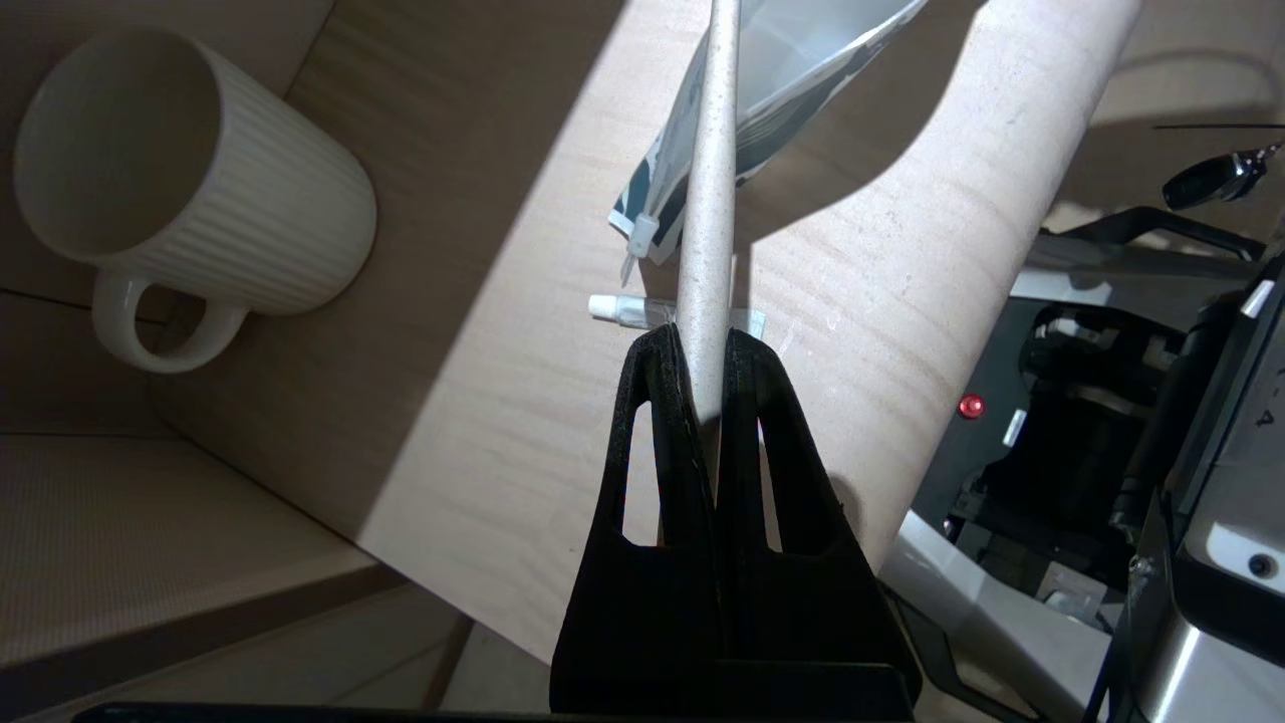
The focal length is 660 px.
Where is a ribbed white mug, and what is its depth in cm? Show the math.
Pixel: (163, 172)
Opposite edges: (68, 257), (299, 114)
Size in the image = √((299 - 68)² + (257 - 114)²) = 272 px
True size ≈ 9.5 cm
Depth = focal length · true size / size in the image = 660 · 9.5 / 272 = 23.1 cm
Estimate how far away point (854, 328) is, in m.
0.266
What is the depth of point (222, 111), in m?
0.222
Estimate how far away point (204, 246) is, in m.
0.235
